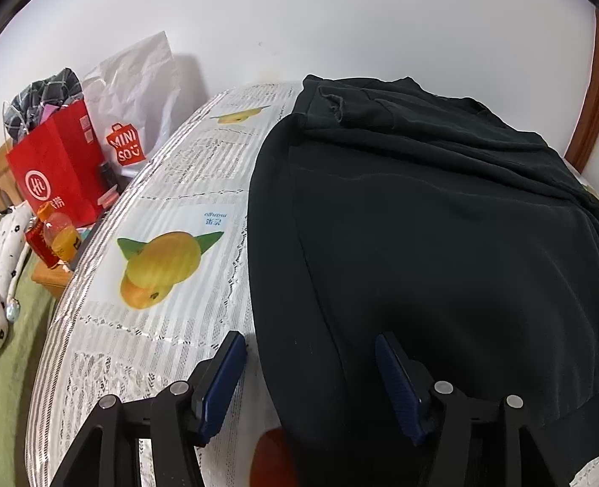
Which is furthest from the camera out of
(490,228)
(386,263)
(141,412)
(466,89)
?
(466,89)

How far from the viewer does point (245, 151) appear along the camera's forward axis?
247 mm

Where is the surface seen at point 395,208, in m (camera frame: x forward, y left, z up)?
(0.171, -0.066, 0.025)

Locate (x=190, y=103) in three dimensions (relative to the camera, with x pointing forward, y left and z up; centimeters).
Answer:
(47.6, 23.8, 31.1)

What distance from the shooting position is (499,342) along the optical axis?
0.107 m

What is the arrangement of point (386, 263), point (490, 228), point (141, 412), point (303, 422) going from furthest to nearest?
point (490, 228), point (386, 263), point (303, 422), point (141, 412)

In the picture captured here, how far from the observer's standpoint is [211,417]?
0.065 metres

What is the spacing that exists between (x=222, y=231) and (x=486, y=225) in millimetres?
197

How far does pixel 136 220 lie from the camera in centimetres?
18.5

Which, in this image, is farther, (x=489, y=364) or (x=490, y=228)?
(x=490, y=228)

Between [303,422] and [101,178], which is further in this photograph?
[101,178]

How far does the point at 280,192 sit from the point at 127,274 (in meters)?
0.121

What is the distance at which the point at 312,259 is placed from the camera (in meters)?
0.145

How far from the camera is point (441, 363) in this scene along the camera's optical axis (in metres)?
0.104

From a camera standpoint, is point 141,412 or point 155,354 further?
point 155,354

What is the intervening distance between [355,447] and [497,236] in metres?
0.175

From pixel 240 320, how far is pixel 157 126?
1.577 ft

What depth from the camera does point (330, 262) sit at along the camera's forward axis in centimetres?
14.4

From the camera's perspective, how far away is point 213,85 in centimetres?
47.3

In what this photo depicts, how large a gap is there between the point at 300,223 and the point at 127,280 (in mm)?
121

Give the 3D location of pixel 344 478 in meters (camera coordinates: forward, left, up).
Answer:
(0.073, -0.018, -0.095)

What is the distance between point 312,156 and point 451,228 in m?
0.130

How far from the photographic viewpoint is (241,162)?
0.764ft
